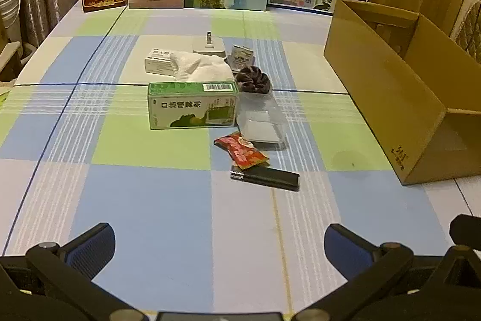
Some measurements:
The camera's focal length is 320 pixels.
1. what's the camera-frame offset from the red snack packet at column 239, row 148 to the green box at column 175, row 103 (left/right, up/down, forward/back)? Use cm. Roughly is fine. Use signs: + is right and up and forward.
-8, 6, 1
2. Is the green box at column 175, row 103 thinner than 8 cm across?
yes
